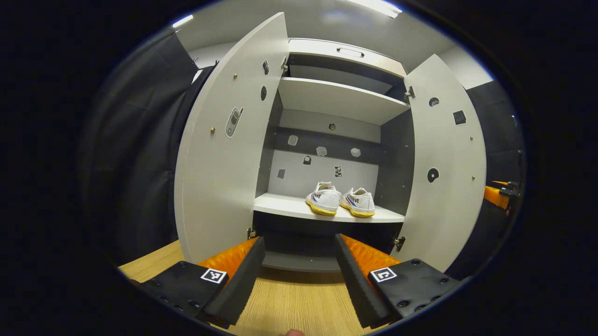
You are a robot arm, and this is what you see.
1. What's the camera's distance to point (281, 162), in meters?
It's about 0.671 m away.
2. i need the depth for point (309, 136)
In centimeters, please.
Around 66.7 cm.
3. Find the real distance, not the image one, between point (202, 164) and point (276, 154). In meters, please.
That's roughly 0.529 m.
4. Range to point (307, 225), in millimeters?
Approximately 624 mm.
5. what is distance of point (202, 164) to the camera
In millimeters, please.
Approximately 147 mm.
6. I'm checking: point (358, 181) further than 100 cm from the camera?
no
